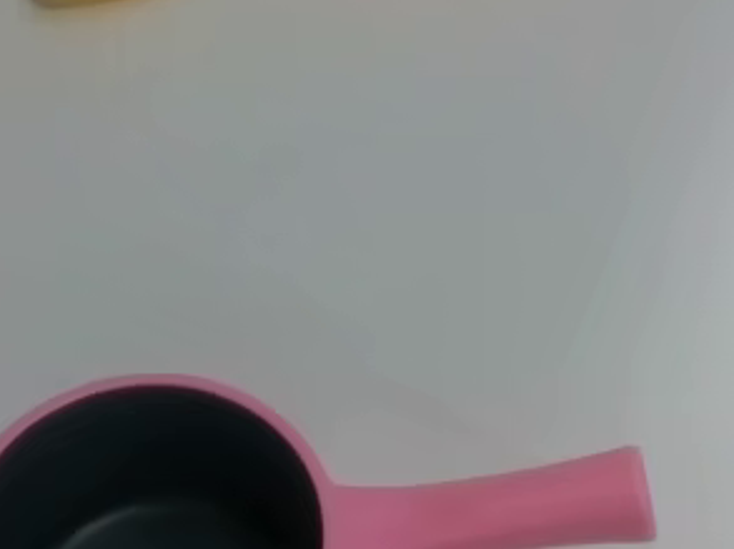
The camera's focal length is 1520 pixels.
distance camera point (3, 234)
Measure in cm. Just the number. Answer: 46.0
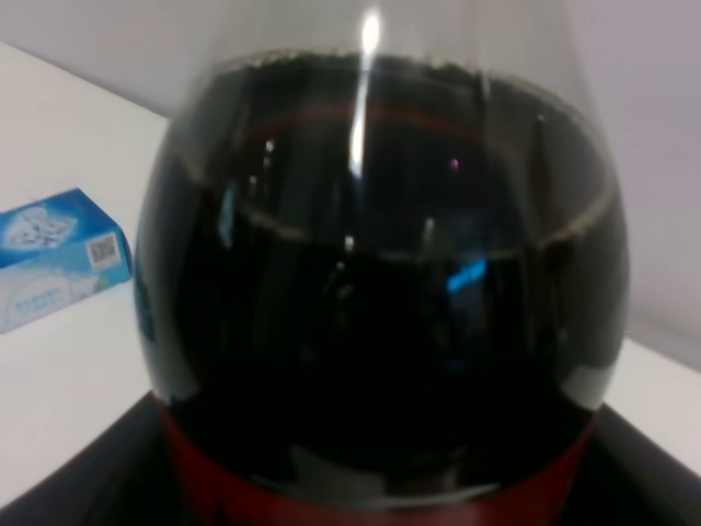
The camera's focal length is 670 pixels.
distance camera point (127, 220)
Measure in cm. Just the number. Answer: 48.1
